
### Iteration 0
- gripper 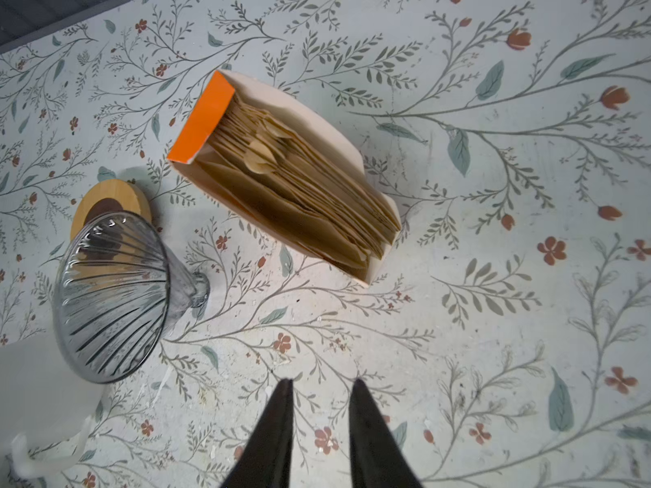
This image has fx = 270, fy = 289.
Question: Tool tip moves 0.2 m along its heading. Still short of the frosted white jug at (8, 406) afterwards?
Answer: No.


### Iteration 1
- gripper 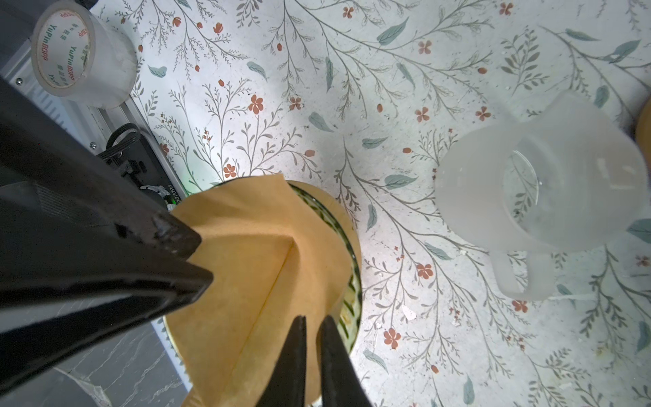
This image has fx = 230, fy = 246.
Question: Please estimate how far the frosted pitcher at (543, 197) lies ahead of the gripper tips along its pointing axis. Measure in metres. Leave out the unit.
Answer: 0.126

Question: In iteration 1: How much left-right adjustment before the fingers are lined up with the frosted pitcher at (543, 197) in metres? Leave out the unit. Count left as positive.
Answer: -0.215

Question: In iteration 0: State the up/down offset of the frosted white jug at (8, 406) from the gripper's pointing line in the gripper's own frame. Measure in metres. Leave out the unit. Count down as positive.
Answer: 0.129

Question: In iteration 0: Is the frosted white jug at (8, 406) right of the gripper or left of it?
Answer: left

